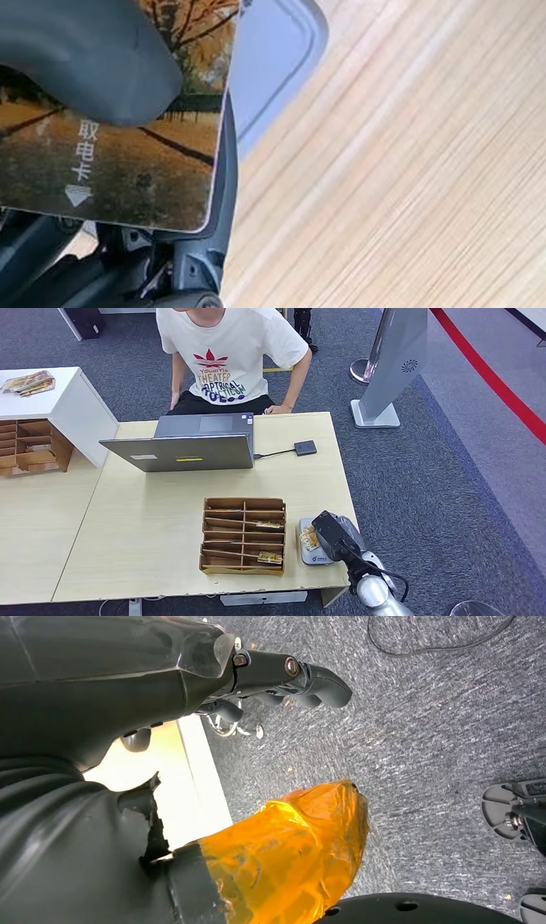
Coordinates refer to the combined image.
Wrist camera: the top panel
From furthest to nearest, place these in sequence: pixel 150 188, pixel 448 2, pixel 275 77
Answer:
pixel 448 2, pixel 275 77, pixel 150 188

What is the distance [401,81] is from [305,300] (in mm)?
97

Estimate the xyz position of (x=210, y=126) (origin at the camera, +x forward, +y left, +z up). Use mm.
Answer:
(129, 14, 6)

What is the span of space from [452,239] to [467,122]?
0.05 metres

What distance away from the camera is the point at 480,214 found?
0.961 ft

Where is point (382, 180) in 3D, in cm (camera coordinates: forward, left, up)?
(26.1, -4.3, -1.1)

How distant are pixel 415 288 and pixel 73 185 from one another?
203mm

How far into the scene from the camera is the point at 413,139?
0.26 metres

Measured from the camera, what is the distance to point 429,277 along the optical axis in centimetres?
29.0

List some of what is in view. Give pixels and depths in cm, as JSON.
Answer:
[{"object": "card", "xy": [173, 153], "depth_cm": 12.7}]

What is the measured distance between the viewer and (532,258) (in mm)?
318

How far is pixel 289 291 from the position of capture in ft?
0.83

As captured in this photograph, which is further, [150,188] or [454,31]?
[454,31]

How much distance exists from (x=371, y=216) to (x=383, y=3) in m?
0.09

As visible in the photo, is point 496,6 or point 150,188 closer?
point 150,188

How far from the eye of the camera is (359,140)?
250mm

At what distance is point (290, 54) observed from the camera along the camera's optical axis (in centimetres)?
18.1

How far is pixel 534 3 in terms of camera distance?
0.27 metres
